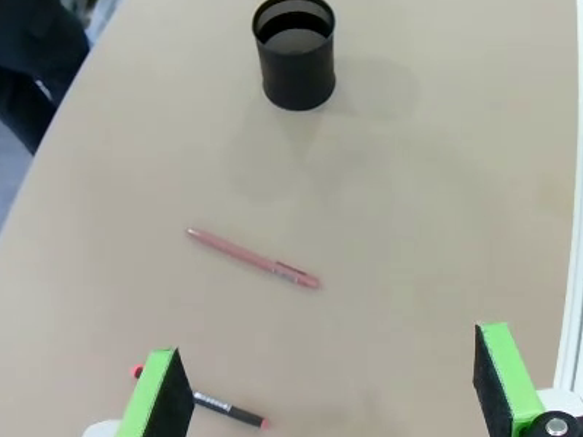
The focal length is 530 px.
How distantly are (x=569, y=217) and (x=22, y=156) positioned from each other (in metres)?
1.756

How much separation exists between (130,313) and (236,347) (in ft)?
0.370

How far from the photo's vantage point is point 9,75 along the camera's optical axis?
1.199 metres

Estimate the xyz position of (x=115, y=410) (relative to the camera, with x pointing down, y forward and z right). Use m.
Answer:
(0.185, 0.469, -0.171)

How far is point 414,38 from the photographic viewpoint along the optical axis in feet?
1.953

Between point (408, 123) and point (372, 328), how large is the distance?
225mm

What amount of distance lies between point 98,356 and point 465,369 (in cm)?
35.3

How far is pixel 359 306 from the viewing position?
48.8cm

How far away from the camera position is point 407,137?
1.797 ft

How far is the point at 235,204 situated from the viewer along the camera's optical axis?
1.759 feet

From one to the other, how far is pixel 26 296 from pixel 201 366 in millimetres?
211

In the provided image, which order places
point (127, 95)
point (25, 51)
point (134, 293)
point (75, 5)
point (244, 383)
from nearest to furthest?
point (244, 383), point (134, 293), point (127, 95), point (25, 51), point (75, 5)

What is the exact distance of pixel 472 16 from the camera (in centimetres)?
60.3

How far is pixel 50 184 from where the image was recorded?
56.3cm

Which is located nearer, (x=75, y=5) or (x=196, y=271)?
(x=196, y=271)

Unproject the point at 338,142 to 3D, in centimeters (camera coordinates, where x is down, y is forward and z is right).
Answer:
(-8.1, 55.2, 5.0)

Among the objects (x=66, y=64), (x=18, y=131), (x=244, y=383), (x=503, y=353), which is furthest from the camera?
(x=18, y=131)

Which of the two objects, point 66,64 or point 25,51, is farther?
point 66,64

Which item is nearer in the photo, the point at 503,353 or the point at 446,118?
the point at 503,353

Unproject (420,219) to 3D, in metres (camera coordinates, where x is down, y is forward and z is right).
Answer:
(0.001, 0.515, 0.128)

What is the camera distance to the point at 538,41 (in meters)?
0.584

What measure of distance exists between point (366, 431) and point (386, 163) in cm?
26.8

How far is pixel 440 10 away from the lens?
610 mm
